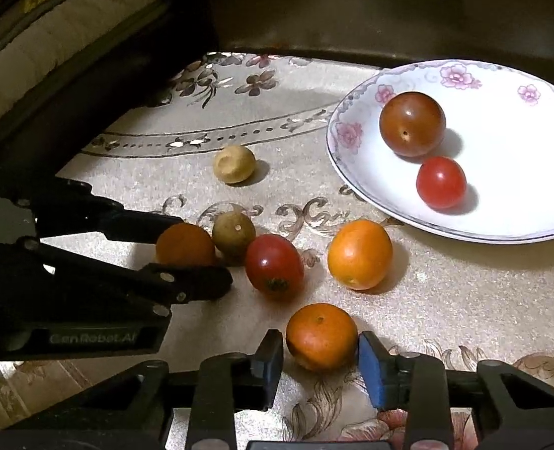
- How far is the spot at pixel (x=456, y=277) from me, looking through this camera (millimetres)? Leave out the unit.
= 168
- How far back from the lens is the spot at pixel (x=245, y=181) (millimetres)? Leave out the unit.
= 254
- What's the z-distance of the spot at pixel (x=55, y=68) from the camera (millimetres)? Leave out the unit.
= 311
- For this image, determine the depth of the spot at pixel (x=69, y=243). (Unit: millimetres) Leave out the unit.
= 258
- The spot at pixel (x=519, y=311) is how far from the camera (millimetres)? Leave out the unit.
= 146
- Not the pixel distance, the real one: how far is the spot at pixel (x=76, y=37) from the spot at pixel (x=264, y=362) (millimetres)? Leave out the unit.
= 382
